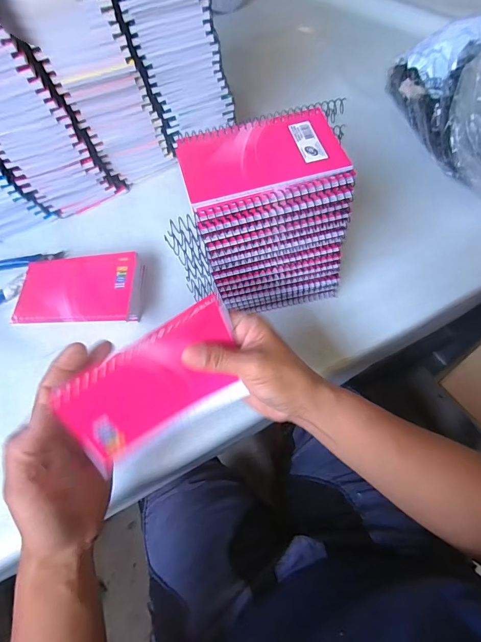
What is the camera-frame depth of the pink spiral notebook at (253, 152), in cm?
29.5
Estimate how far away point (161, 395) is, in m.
0.255
